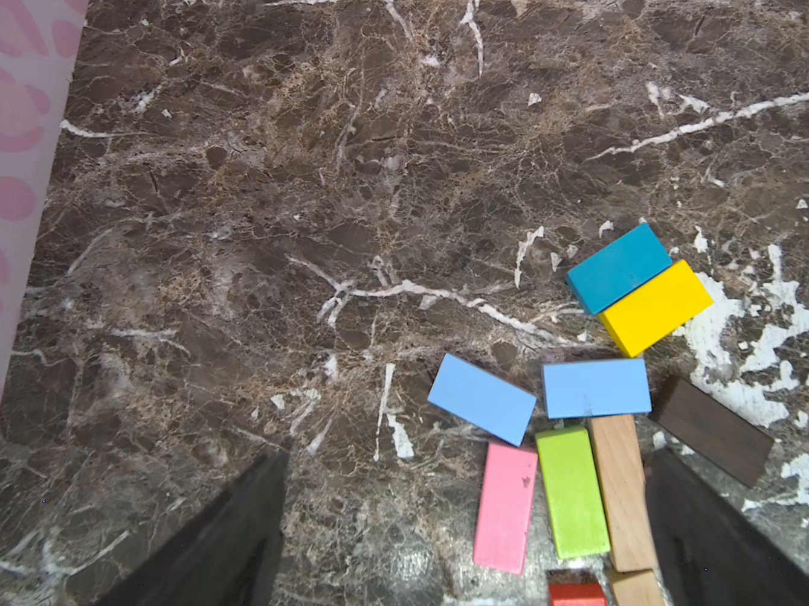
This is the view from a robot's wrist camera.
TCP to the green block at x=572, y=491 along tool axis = 84 millimeters.
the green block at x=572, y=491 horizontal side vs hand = Right.
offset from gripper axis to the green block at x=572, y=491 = Right 61 millimeters and down 132 millimeters.
